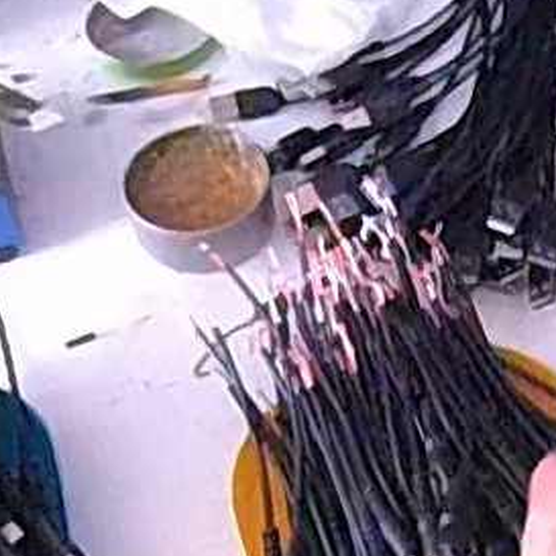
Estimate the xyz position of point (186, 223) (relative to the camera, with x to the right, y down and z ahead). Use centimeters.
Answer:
(-4.0, -2.4, 51.2)

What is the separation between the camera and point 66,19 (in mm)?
619

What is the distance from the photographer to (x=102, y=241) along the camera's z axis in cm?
53.7

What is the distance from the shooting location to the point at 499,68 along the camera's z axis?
560 millimetres

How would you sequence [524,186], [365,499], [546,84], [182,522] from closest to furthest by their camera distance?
1. [365,499]
2. [182,522]
3. [524,186]
4. [546,84]

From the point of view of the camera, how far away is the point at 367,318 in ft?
1.382

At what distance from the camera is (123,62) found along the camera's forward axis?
600mm

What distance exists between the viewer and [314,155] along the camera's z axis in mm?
540

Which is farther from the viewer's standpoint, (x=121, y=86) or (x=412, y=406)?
(x=121, y=86)

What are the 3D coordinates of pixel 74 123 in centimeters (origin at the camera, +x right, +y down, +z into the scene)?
(-9.8, -7.4, 57.7)

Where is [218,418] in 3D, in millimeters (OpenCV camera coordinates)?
(-24, 56, 462)

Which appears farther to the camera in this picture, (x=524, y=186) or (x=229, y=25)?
(x=229, y=25)

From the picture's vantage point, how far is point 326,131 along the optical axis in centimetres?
55.0

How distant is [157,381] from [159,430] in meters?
0.023

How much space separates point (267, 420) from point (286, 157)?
15.9cm

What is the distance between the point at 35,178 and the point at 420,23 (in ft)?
0.684

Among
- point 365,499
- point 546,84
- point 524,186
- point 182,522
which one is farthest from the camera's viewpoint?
point 546,84

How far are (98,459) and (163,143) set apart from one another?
0.498 ft

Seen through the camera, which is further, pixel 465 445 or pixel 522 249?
pixel 522 249

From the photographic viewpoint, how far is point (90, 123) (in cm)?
57.9

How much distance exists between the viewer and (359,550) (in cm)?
37.4

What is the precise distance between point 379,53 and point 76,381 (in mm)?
227

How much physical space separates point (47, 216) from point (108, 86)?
0.276 ft
